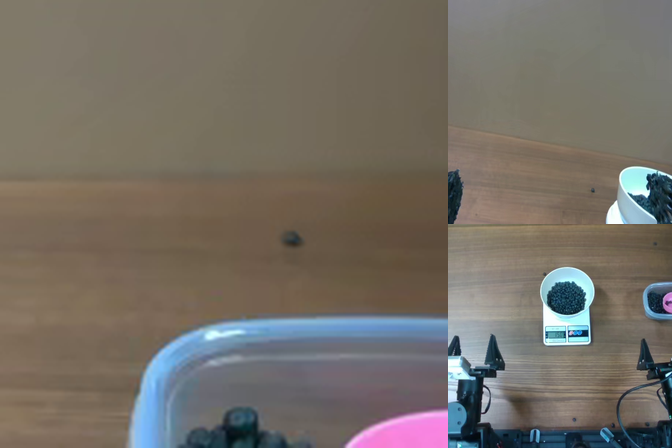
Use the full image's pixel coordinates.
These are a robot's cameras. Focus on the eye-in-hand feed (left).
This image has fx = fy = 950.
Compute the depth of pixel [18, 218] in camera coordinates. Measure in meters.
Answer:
~0.574 m
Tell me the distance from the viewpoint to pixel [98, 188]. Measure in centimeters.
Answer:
~61.7 cm
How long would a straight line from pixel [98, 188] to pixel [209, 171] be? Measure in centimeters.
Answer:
~7.5 cm
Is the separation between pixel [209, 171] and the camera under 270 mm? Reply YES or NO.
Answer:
NO
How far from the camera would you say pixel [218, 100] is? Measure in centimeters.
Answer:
~61.6 cm
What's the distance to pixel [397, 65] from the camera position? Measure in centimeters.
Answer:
~61.4 cm
